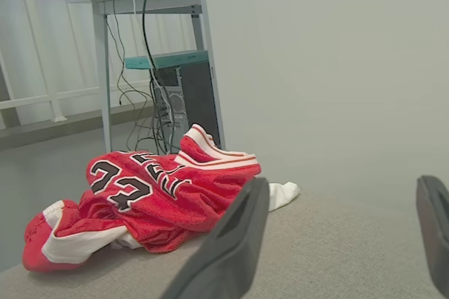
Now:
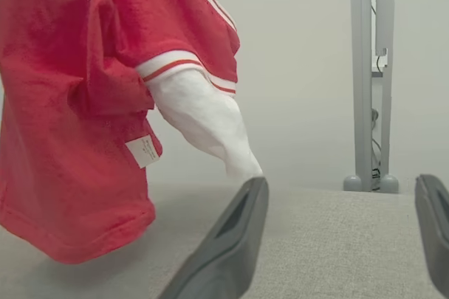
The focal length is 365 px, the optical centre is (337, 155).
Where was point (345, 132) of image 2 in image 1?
out of view
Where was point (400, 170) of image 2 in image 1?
out of view
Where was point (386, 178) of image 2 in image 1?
out of view
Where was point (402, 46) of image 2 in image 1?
out of view
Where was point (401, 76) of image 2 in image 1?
out of view
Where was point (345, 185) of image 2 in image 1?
out of view
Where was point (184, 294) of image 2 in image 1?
on the gripper
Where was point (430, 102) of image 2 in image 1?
out of view
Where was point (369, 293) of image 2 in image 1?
out of view
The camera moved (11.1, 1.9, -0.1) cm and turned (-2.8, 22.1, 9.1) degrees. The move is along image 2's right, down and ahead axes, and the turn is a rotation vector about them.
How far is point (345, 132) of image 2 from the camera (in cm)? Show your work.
In image 1: out of view, so can't triangulate
Depth by eye ≈ 74.5 cm
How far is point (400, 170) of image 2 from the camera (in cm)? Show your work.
In image 1: out of view, so can't triangulate
Depth by eye ≈ 76.0 cm
